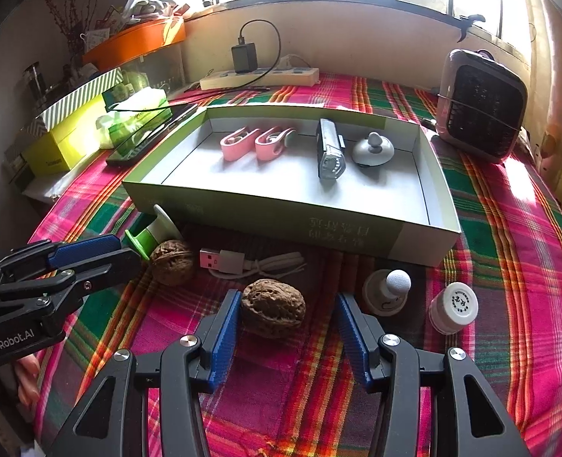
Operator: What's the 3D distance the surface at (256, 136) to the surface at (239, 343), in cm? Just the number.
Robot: 19.3
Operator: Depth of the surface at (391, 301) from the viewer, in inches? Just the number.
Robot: 4.2
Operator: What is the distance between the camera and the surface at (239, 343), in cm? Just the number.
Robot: 11.3
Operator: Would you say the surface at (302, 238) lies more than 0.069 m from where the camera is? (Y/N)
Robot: Y
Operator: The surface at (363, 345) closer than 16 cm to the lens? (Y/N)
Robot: Y
